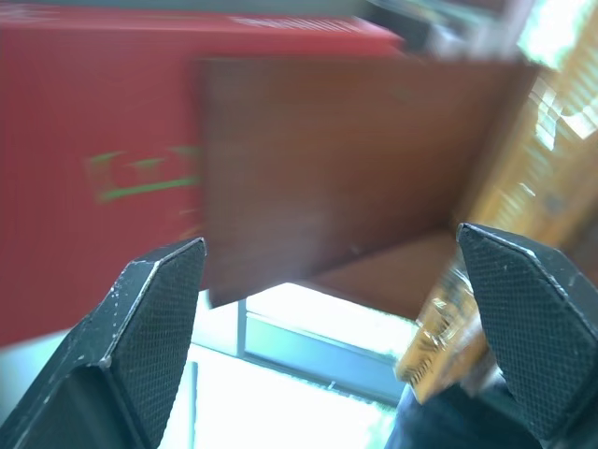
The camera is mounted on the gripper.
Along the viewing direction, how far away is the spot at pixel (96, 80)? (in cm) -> 15.3
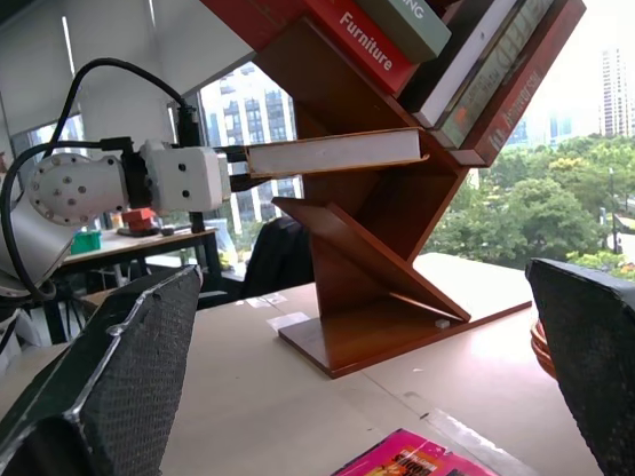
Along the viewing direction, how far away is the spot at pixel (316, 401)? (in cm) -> 40.7
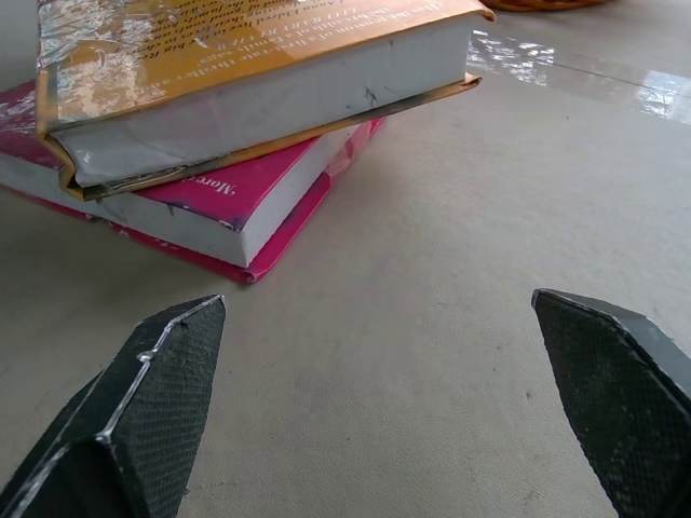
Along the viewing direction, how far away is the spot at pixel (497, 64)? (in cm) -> 26.6
